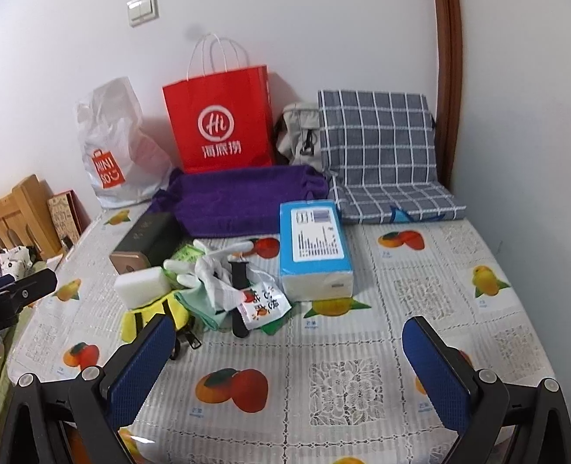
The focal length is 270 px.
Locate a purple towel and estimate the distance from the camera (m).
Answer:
(236, 198), 0.582 m

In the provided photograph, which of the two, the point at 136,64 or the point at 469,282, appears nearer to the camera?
the point at 469,282

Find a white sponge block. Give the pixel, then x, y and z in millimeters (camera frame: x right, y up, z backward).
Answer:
[143, 286], at (-203, -76, -341)

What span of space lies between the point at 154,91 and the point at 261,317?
2.205 feet

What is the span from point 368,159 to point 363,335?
381 millimetres

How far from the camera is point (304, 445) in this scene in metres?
0.201

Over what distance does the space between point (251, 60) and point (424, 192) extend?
525 mm

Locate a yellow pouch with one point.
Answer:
(150, 310)

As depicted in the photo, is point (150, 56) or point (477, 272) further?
point (150, 56)

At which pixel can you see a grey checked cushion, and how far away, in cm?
(380,153), 54.0 cm

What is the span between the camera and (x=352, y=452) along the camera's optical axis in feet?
0.617

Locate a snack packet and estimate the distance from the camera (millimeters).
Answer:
(262, 305), 329 millimeters

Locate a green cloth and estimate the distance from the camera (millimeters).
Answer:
(201, 307), 319 millimeters

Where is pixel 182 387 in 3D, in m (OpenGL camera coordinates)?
(-0.121, -0.181, -0.259)

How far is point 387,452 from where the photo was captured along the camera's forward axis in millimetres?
181

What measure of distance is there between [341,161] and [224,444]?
0.526 m

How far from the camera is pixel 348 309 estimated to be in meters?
0.332

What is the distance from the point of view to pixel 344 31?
53.1cm

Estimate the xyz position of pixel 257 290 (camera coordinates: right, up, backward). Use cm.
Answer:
(-3.7, -7.7, -34.6)

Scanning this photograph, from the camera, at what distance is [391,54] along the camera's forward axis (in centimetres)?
55.9

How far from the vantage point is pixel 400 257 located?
0.397 metres

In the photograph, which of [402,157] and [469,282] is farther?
[402,157]

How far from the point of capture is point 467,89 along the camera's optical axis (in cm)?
51.3
